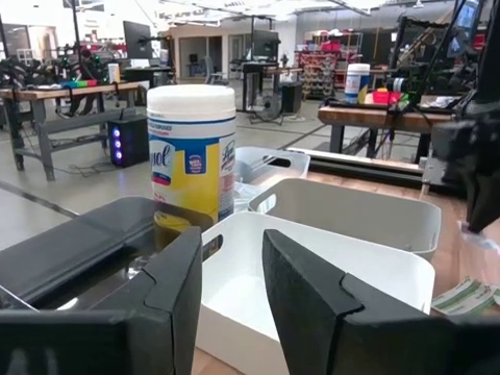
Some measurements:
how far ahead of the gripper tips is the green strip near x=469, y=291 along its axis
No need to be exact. Looks like 21 cm.
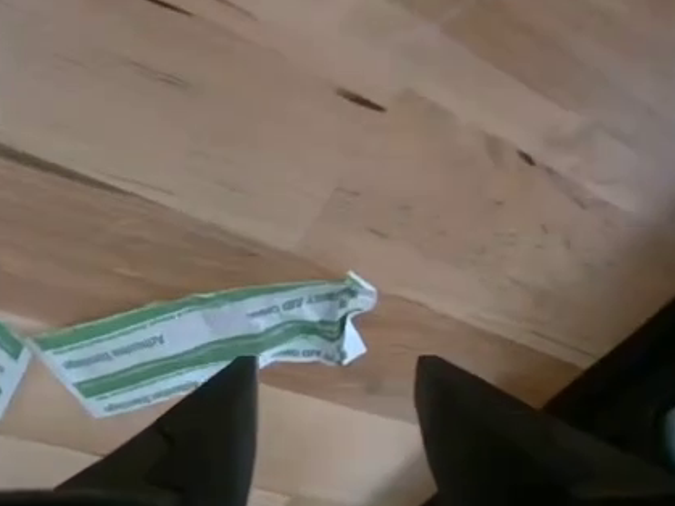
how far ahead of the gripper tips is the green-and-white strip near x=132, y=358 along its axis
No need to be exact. Looks like 3 cm.
